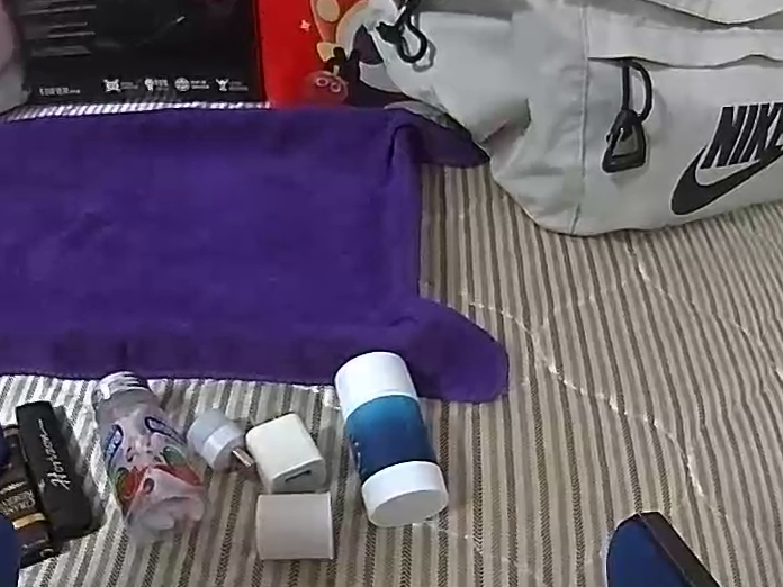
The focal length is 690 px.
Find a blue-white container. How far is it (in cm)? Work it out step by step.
Pixel: (385, 424)
Edge pixels: (369, 353), (412, 523)
Size in the image = √((412 - 369)² + (523 - 353)²) = 175 px
Real size ≈ 8.0 cm
Distance = focal length × real size / size in the image = 690 × 8.0 / 175 = 31.5 cm
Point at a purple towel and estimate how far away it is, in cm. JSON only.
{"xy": [197, 242], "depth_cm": 42.8}
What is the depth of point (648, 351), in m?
0.36
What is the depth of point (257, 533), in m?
0.28
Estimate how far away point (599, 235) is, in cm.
42.9
